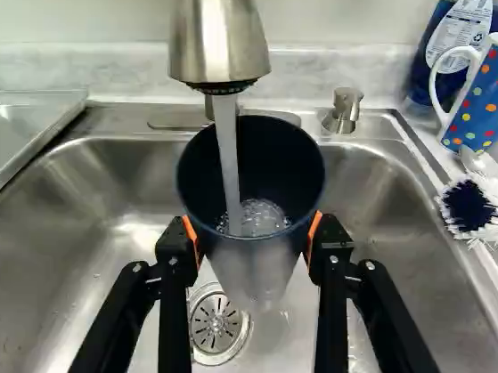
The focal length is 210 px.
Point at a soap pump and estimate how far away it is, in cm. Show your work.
Position in the image: (345, 111)
Endpoints: (335, 133), (350, 87)
Size in pixels = √((350 - 335)² + (133 - 87)²) = 48 px
Physical size ≈ 7.3 cm
Depth = focal length × physical size / size in pixels = 210 × 7.3 / 48 = 31.9 cm
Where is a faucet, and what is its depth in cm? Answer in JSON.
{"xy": [217, 25], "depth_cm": 9.2}
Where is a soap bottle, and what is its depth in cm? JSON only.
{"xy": [458, 30], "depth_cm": 27.8}
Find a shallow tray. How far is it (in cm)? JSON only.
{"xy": [20, 137], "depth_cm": 34.1}
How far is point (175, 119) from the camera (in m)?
0.368
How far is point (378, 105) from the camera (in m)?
0.404
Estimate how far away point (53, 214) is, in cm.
33.5
